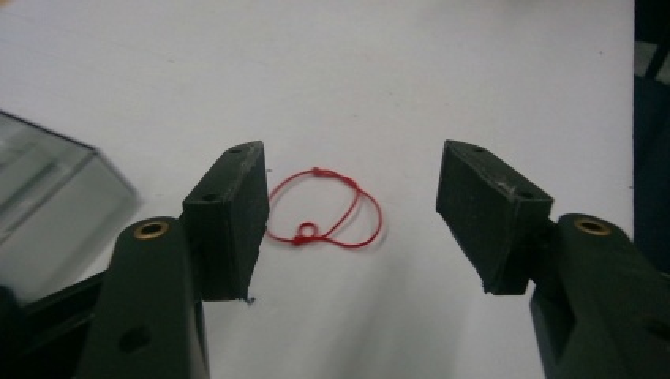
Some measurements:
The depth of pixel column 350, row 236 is 16.2 cm.
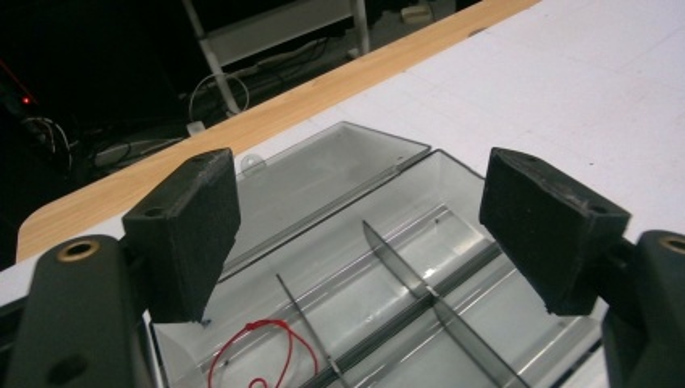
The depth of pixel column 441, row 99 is 32.7 cm.
